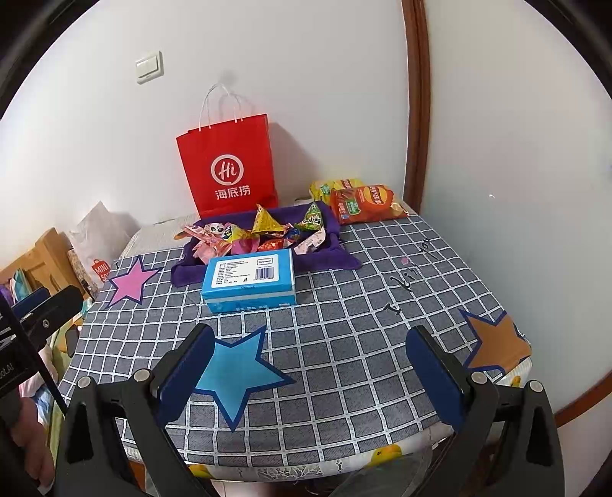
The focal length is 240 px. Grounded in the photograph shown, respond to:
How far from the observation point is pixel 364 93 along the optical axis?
22.25 inches

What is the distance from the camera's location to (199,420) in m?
0.24

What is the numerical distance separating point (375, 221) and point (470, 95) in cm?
44.9

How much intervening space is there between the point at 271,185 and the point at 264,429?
53.8 centimetres

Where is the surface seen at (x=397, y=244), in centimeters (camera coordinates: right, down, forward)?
(19.6, -3.5, 51.1)

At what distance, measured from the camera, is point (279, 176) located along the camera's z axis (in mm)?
693

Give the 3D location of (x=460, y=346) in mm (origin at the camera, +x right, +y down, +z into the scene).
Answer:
(234, 135, 296)

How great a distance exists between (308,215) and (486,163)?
47.4 centimetres

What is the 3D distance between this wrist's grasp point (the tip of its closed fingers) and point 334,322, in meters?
0.25

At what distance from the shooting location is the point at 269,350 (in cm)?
32.7

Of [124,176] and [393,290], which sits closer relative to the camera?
[393,290]

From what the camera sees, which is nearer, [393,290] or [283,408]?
[283,408]

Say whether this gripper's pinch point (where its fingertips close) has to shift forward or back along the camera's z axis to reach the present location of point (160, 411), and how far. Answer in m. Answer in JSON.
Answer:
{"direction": "back", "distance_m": 0.074}

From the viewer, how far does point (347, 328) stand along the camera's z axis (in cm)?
35.2

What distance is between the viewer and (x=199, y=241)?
20.65 inches

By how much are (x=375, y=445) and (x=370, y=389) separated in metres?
0.08

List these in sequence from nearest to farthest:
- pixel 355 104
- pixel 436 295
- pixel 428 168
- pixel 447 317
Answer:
pixel 447 317, pixel 436 295, pixel 355 104, pixel 428 168

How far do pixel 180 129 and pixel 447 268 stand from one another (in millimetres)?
778

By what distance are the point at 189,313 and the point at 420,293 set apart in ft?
1.39

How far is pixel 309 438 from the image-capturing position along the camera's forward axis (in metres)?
0.23

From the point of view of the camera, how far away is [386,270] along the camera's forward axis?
443 mm

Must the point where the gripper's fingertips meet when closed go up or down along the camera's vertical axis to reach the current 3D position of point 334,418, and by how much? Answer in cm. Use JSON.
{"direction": "down", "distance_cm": 16.2}

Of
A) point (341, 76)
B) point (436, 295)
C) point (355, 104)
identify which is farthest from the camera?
point (355, 104)

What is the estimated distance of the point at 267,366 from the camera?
0.31 m

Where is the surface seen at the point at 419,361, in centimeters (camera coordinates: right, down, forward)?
(5.1, 4.8, 9.5)

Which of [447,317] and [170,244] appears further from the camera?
[170,244]

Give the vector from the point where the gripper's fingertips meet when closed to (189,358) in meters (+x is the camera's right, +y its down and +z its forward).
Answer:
(-0.051, 0.004, -0.047)
